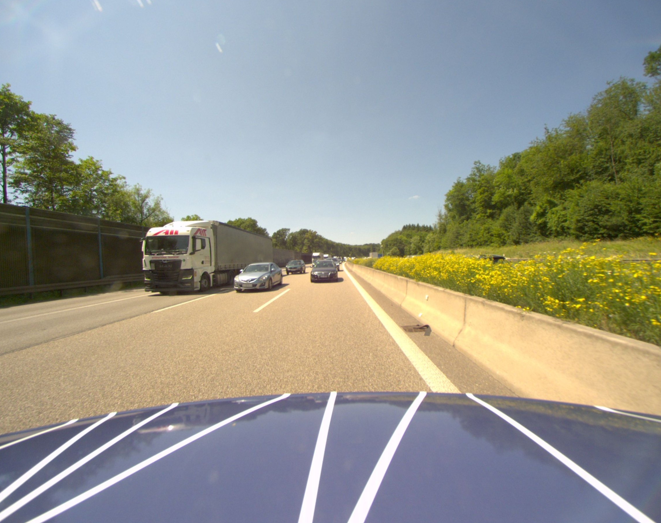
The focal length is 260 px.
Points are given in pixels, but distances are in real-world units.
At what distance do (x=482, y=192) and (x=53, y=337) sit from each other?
62987 mm

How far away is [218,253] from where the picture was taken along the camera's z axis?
15935mm

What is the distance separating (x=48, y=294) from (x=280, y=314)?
49.2ft

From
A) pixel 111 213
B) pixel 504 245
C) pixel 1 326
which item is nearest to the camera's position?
pixel 1 326

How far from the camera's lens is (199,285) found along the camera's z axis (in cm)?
1372

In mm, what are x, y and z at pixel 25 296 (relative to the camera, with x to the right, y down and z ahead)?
(-15154, 1724, 13375)

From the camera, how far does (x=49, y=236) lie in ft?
48.4

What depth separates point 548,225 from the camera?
36737 millimetres

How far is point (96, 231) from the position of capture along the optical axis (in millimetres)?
17685

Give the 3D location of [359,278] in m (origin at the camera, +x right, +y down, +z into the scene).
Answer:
(2.23, 1.30, 19.98)

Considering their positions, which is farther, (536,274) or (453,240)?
(453,240)

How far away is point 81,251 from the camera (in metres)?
16.5

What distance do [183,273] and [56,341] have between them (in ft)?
22.7

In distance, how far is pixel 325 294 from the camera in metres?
12.0

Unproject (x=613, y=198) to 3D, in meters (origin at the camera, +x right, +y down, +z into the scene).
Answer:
(29.79, -6.59, 27.31)

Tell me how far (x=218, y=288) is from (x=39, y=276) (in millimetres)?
8676

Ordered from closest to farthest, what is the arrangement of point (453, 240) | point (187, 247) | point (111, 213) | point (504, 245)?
point (187, 247), point (111, 213), point (504, 245), point (453, 240)

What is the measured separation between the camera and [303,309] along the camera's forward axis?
8.94 m

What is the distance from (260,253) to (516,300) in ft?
75.5

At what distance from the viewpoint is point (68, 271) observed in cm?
1563

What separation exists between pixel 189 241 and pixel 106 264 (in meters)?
9.81

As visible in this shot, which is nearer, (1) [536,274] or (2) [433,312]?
(1) [536,274]

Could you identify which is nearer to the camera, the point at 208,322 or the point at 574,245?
the point at 208,322
